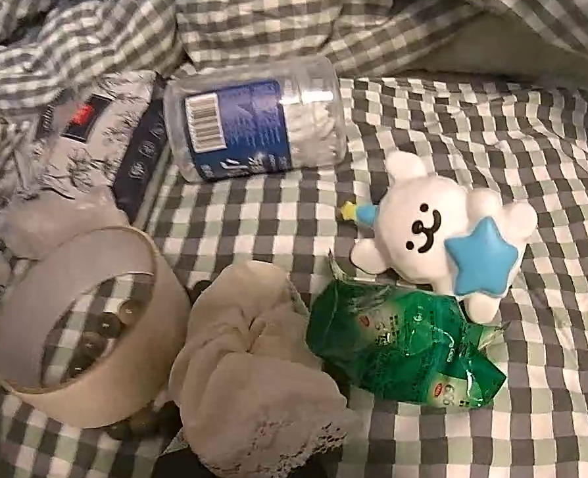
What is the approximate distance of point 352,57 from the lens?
0.877 feet

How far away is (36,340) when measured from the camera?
0.524 ft

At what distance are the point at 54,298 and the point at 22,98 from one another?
24.1cm

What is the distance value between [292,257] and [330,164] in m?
0.063

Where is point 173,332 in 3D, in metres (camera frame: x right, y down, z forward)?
(-0.042, 0.033, 0.137)

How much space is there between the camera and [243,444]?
81 millimetres

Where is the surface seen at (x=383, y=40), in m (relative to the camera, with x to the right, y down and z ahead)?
(0.066, -0.143, 0.260)

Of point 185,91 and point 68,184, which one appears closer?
point 68,184

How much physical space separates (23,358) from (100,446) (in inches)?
2.26

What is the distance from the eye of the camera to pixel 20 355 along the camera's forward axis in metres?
0.145

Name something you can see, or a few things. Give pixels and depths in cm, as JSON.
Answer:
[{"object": "green packet", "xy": [404, 349], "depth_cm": 12.1}, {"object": "crumpled cream cloth", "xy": [251, 362], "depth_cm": 10.0}, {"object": "white bunny toy", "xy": [430, 243], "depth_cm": 14.7}, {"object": "tape roll", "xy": [98, 399], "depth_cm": 11.9}]

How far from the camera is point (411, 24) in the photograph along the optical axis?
0.837 ft

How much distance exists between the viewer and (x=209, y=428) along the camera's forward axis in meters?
0.085

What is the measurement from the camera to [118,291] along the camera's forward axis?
0.597ft

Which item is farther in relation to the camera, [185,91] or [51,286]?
[185,91]

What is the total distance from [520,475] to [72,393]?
160mm

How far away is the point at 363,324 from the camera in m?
0.121

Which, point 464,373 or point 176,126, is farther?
point 176,126
